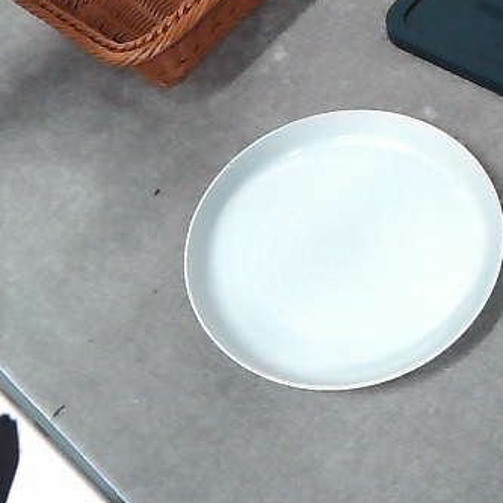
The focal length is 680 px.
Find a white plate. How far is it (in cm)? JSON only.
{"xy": [346, 240], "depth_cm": 40.8}
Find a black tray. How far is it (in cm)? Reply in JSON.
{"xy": [473, 15], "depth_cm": 46.2}
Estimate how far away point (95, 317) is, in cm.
43.4
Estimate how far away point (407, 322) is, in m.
0.375
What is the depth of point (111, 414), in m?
0.399
